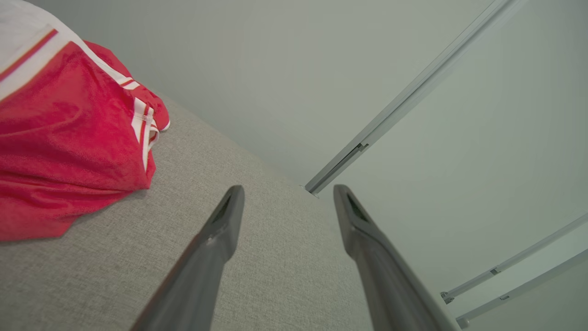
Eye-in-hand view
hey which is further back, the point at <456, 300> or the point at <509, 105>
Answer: The point at <456, 300>.
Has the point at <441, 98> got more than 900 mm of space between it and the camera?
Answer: No.
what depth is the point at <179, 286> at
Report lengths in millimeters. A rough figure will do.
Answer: Roughly 61 mm.
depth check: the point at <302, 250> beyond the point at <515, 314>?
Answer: No.
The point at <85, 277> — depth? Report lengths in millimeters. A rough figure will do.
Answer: Roughly 145 mm.
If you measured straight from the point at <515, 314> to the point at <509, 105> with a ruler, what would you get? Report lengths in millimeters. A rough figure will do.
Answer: Roughly 932 mm.
